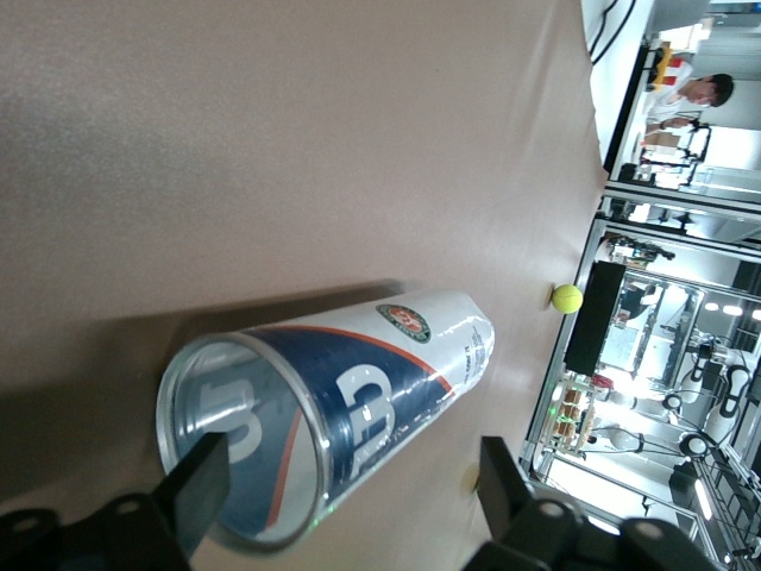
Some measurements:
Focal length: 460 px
The arm's lateral step to align the jaws with the tennis can located at <333, 409> is 0.6 cm to the left.
Looking through the wrist camera, the vertical separation between the gripper's forward line and the tennis can located at <333, 409> is 2.4 cm up.
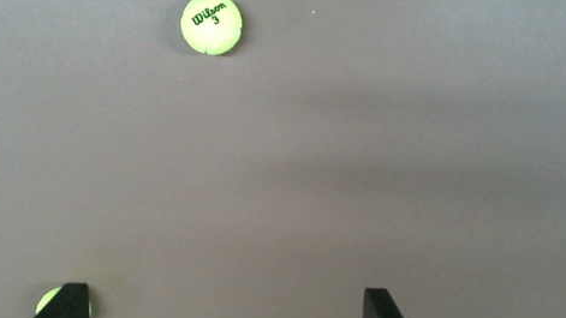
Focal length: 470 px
The arm's lateral step to align the jaws with the ball is 3.9 cm to the left.
Looking through the wrist camera, the vertical separation between the gripper's forward line and the ball is 15.5 cm up.
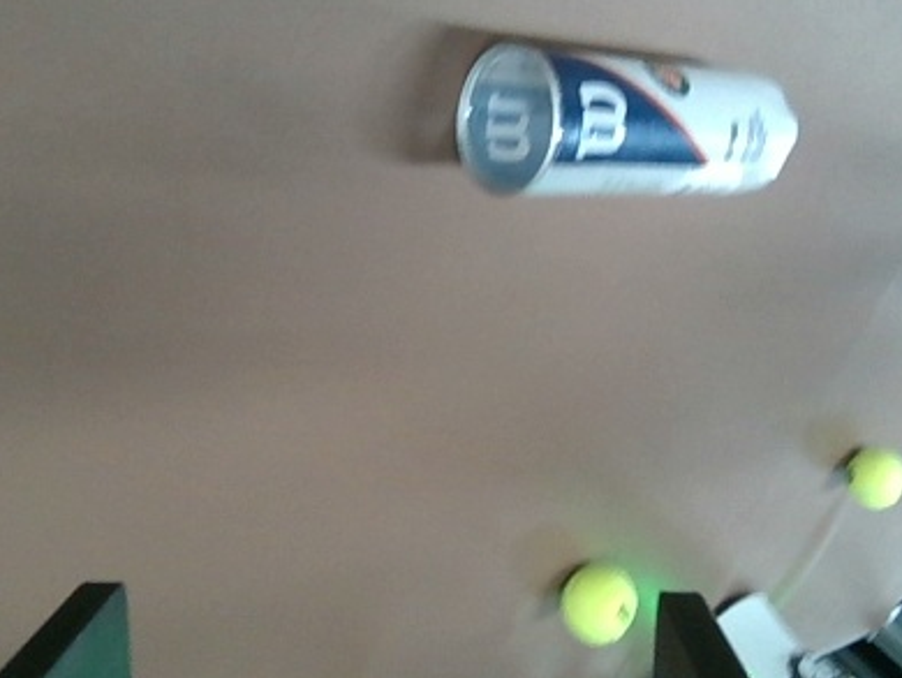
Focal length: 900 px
The arm's lateral step to align the jaws with the can located at <627, 123> is 10.1 cm to the right.
Looking through the wrist camera, the vertical separation between the gripper's forward line and the can located at <627, 123> is 12.6 cm up.
